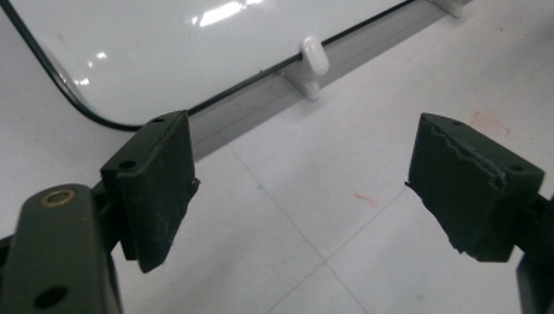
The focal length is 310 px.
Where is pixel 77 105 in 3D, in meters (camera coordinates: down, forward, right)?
(-0.021, 0.126, -0.081)

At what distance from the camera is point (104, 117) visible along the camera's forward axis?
0.430 feet

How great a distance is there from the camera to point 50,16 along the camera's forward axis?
121 mm

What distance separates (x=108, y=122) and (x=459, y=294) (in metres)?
0.18

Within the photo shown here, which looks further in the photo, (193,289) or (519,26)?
(519,26)

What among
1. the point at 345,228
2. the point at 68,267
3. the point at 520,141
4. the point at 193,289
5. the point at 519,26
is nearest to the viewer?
the point at 68,267

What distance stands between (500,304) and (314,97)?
148 mm

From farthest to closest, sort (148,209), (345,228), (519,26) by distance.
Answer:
(519,26) > (345,228) > (148,209)

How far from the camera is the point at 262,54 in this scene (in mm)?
163

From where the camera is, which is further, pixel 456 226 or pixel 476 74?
pixel 476 74

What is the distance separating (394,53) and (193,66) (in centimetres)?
15.7

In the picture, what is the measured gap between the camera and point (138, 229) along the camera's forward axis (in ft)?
0.25

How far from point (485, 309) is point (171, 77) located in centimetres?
18.4

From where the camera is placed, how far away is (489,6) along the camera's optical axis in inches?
11.08

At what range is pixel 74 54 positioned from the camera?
125 mm

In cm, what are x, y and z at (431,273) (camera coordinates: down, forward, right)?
(5.8, 15.0, 7.7)

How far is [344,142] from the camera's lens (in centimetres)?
18.5

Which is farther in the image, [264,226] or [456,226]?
[264,226]

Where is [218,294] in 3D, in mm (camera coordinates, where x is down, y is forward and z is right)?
(61, 135, -26)

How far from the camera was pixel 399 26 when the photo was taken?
0.25m

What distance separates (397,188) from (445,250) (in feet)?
0.13

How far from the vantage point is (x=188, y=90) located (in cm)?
14.7

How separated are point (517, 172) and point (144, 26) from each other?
0.478ft
